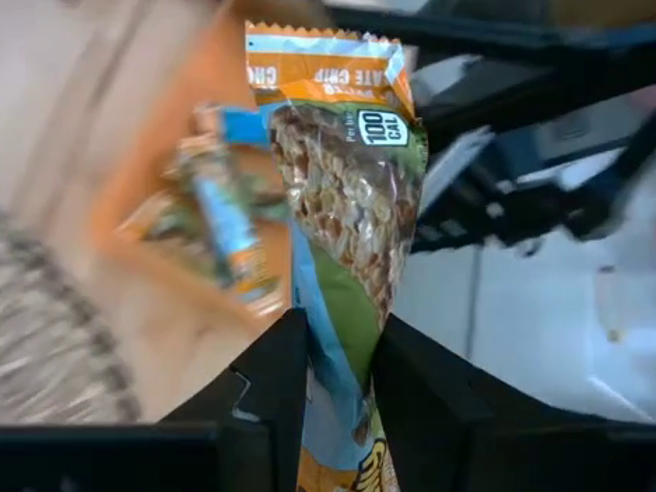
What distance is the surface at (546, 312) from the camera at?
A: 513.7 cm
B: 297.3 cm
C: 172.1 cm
B

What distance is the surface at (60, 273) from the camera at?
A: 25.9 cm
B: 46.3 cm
A

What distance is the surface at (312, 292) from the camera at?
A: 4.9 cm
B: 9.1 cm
B

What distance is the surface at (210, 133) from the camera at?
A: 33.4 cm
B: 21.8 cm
A

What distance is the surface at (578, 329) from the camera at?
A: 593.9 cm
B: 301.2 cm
B

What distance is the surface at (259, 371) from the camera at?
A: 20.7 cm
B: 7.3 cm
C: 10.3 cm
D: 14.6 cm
B

